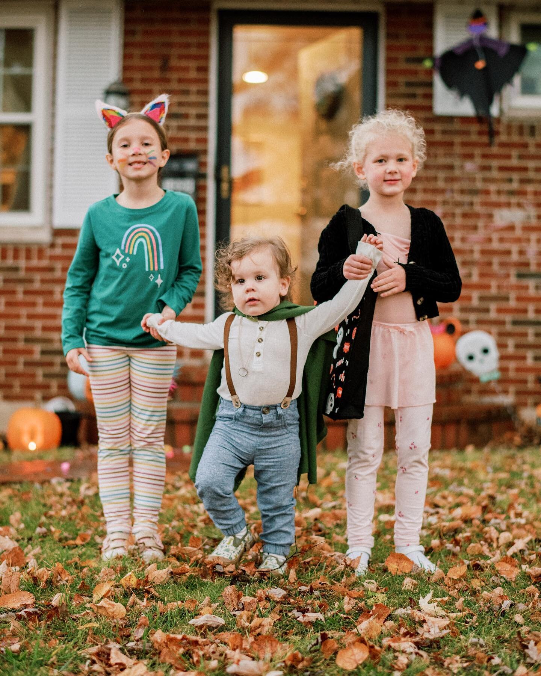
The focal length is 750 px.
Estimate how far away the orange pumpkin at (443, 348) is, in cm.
590.2
